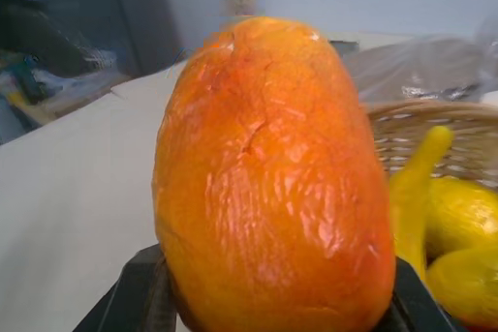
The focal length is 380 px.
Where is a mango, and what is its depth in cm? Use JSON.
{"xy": [273, 179], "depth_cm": 6.3}
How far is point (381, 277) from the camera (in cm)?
6.5
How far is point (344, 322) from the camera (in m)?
0.064
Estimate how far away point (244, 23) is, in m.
0.091
